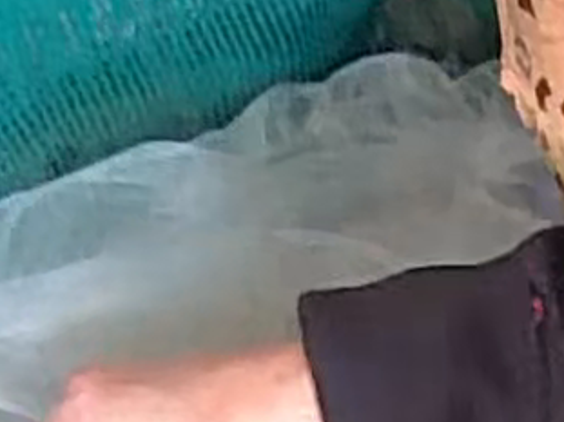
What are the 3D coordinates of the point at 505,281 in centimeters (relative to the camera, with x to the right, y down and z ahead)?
(6.1, 1.9, 37.1)

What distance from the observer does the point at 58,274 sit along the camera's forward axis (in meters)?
0.48

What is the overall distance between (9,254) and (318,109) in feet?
0.45

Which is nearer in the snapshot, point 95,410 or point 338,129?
point 95,410

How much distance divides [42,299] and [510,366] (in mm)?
188

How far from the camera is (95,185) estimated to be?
48.6 cm

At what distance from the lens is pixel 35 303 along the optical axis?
47.8 centimetres

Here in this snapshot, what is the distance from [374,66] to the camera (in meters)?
0.53

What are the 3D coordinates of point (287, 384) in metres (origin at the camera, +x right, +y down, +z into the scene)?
(0.001, 0.049, 0.374)

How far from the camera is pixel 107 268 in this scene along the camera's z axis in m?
0.48

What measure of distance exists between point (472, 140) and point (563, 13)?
14.5 centimetres

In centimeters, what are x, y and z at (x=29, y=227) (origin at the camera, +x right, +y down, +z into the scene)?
(-8.9, 0.6, 46.9)

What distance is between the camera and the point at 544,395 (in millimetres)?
364

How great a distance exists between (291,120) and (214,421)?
17.3 cm

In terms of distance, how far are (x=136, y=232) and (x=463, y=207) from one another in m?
0.14

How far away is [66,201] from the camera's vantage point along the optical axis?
472 mm

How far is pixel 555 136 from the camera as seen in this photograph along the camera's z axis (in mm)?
430

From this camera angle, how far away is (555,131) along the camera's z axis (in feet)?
1.41

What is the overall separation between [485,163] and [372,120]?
0.181ft
